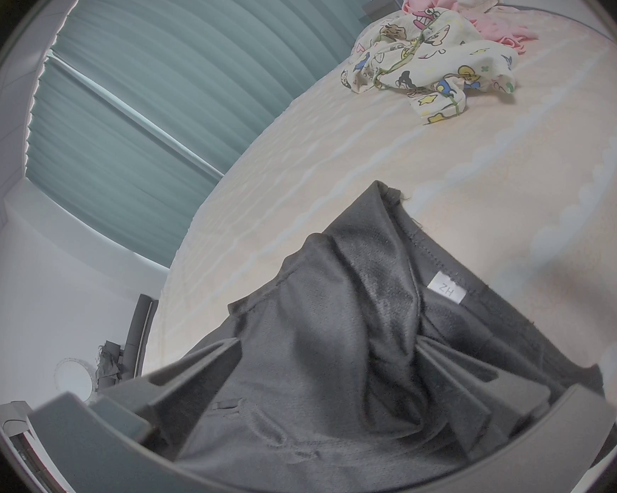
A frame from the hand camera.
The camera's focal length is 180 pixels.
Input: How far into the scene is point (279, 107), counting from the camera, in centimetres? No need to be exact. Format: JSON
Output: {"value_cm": 114}
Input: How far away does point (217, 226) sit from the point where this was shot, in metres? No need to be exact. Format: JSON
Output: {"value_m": 0.49}
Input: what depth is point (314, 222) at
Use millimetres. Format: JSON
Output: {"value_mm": 188}
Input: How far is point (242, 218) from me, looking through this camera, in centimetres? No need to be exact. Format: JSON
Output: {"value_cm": 36}
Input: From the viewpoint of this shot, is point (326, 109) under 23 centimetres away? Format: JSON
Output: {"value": false}
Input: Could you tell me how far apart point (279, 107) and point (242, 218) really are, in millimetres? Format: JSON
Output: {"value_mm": 1240}
